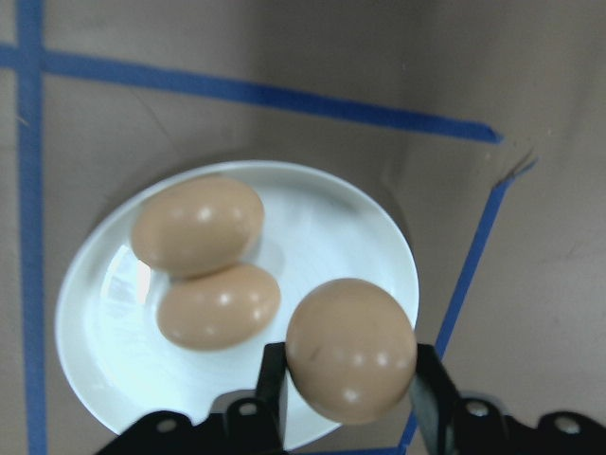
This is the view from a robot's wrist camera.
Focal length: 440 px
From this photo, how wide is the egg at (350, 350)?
Maybe 3.8 centimetres.
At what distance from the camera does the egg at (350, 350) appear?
Approximately 11.6 centimetres.
